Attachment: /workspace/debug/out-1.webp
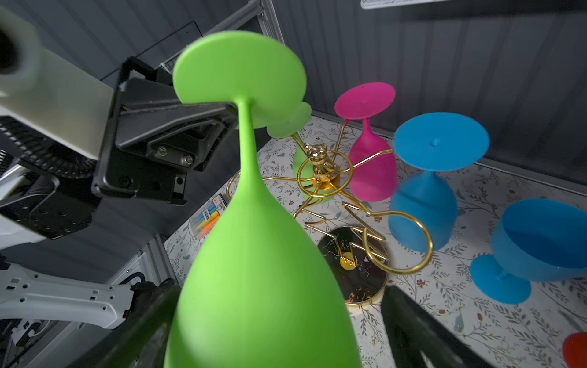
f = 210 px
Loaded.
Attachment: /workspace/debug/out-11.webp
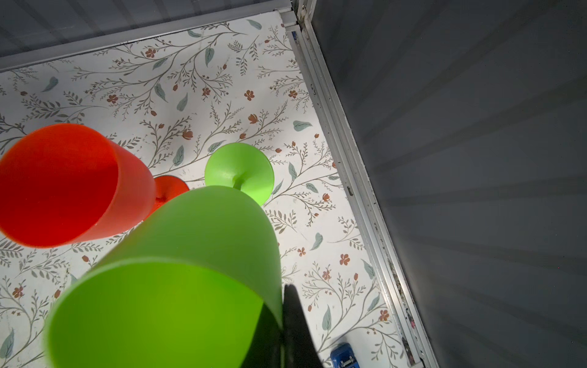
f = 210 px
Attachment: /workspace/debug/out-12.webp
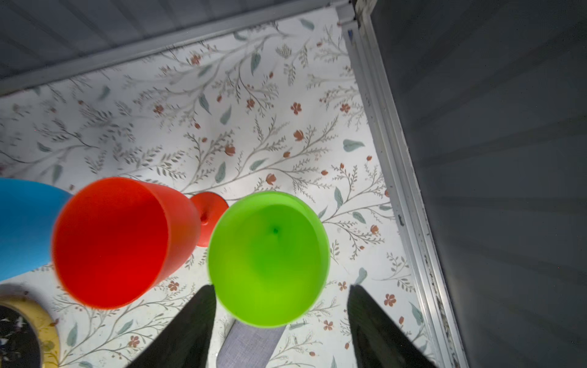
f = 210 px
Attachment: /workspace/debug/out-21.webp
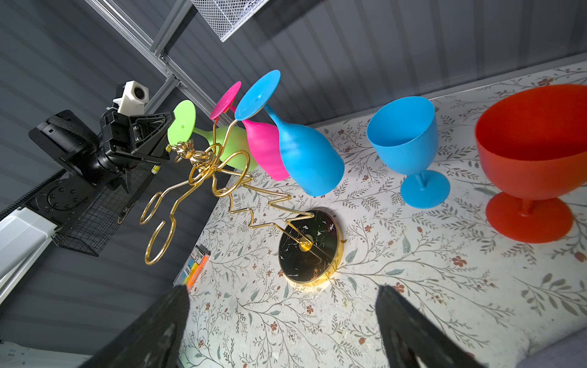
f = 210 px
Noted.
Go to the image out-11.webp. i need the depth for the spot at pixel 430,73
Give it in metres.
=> 0.217 m
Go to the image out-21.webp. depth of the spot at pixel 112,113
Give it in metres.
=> 0.333 m
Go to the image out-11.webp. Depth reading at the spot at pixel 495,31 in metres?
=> 0.159 m
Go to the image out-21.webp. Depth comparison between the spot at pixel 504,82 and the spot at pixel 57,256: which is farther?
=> the spot at pixel 57,256
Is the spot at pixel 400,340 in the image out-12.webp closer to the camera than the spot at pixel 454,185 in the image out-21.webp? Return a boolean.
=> true
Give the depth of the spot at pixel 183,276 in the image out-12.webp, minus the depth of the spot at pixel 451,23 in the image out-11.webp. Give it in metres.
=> 0.115 m
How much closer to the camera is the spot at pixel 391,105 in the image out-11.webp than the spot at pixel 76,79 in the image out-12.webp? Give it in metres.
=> 0.043 m
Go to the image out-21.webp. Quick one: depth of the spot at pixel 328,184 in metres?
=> 0.316 m
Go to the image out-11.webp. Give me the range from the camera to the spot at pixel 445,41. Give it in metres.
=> 0.194 m
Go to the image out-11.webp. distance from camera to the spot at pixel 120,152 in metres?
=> 0.160 m
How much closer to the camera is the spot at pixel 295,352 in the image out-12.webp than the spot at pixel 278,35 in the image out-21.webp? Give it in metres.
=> 0.236 m
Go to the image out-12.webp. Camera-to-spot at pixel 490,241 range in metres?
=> 0.241 m
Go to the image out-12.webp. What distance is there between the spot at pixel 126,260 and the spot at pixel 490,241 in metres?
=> 0.382 m
